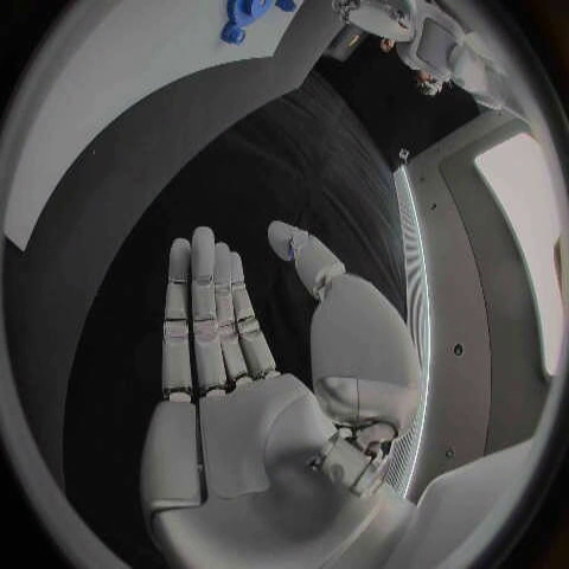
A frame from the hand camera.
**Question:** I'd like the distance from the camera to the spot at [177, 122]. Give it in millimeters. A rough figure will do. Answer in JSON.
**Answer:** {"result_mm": 139}

